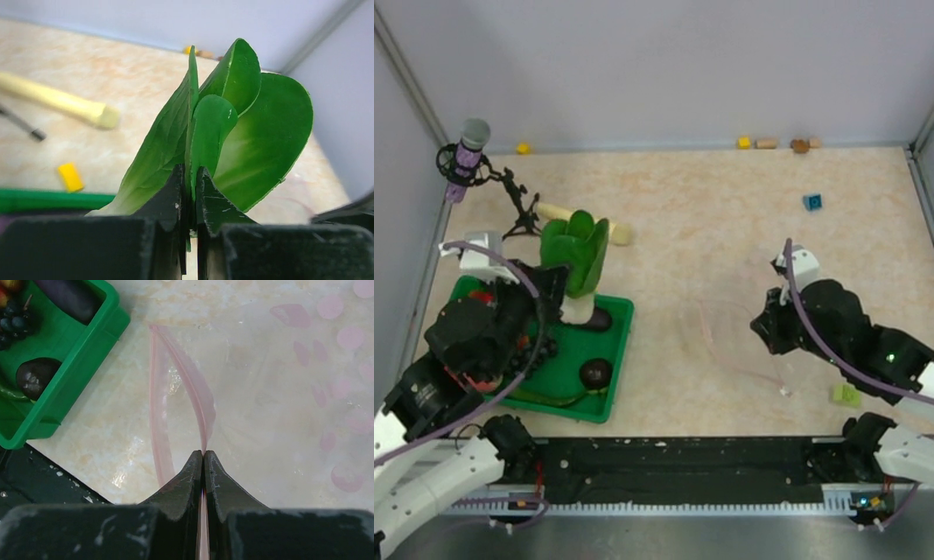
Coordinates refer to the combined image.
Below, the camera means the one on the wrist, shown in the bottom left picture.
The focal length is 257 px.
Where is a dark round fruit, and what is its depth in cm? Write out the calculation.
Location: (36, 376)
Opposite edges: (22, 392), (45, 357)
Size in pixels = √((45 − 22)² + (392 − 357)²) = 42 px
True size ≈ 5.4 cm
Depth = focal length × true size / size in pixels = 257 × 5.4 / 42 = 33.0 cm
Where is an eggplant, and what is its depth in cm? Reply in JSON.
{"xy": [69, 296], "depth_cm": 34.3}
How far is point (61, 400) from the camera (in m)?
0.345
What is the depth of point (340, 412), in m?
0.286
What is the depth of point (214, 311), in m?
0.336
